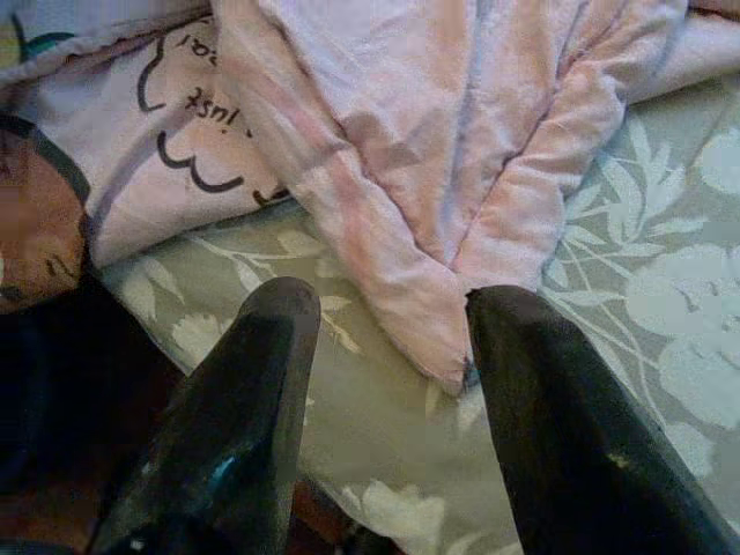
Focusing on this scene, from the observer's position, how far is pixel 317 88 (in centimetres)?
19.7

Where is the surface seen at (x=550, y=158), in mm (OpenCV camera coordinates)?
(86, -55, 218)

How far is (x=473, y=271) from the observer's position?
0.668 feet

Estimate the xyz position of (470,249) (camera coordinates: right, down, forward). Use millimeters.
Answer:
(45, -12, 206)

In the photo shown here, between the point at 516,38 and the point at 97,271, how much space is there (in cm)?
24.0

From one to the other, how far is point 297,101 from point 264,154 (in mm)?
29

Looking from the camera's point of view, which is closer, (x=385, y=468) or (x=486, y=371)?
(x=486, y=371)

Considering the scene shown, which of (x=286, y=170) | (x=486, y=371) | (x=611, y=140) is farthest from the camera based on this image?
(x=611, y=140)

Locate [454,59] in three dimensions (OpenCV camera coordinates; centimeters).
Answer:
(3.9, -9.9, 21.1)

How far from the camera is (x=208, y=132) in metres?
0.216

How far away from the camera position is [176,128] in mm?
217

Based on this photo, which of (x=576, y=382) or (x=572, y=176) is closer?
(x=576, y=382)

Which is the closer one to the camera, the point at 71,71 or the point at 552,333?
the point at 552,333

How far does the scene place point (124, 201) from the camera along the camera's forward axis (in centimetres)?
21.4

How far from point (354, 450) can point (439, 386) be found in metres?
0.051

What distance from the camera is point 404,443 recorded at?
21.2 centimetres

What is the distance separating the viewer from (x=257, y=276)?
225 mm

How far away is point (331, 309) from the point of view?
0.219m

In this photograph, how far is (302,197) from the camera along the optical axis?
20.7 centimetres

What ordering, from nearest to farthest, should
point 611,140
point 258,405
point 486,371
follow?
point 258,405
point 486,371
point 611,140

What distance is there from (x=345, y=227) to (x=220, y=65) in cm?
9.4

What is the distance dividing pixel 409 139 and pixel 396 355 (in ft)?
0.316

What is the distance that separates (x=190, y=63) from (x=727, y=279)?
0.284 m
